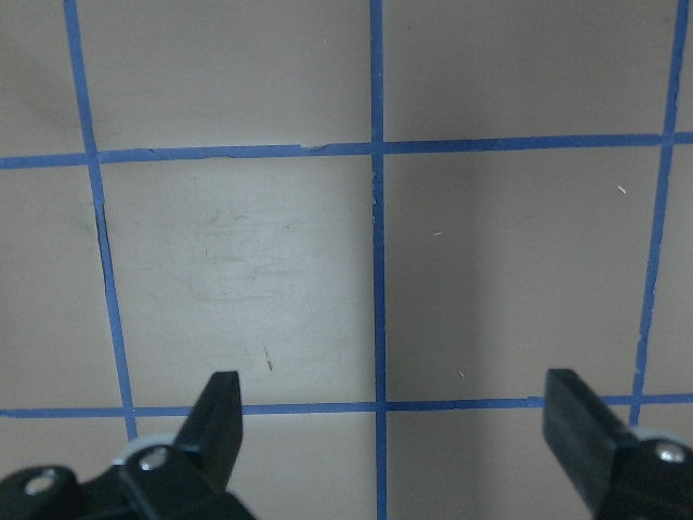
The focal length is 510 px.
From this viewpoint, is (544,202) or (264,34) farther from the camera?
(544,202)

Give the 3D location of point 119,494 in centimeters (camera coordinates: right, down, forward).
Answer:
(-4.3, 4.3, 9.3)

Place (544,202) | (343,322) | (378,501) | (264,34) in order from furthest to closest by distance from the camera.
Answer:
(378,501)
(343,322)
(544,202)
(264,34)

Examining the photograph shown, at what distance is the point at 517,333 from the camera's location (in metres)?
0.460

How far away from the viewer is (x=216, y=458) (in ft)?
0.391

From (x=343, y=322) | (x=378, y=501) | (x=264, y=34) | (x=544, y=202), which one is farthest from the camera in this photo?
(x=378, y=501)

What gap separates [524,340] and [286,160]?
0.266m

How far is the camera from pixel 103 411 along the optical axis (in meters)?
0.482

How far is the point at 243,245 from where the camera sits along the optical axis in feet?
1.449

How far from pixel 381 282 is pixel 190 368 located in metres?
0.196

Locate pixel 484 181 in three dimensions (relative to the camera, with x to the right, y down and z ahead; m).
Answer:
(0.109, -0.065, 0.427)

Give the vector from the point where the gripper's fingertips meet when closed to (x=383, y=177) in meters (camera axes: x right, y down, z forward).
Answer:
(0.013, -0.107, 0.267)

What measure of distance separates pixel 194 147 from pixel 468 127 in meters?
0.227

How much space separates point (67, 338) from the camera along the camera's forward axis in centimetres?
46.4

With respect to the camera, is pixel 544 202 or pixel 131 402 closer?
pixel 544 202

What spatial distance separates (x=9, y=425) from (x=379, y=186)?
42.2 cm

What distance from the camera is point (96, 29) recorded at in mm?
400

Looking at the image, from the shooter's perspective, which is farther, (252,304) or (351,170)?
(252,304)

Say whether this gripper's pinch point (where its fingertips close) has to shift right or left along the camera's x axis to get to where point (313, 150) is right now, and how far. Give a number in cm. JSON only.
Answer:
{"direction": "left", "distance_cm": 4.6}

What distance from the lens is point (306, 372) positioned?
0.471 metres

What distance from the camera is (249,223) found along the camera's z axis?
0.437 metres

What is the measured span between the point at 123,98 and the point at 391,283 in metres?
0.271

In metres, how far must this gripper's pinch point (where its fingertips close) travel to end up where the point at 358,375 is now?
0.320

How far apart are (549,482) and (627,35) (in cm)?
41.0

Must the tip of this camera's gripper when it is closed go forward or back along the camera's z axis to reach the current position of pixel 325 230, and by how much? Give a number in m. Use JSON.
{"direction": "forward", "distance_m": 0.279}

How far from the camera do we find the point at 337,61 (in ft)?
1.326

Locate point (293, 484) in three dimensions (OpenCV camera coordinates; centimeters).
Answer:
(-6.1, 22.4, 50.0)
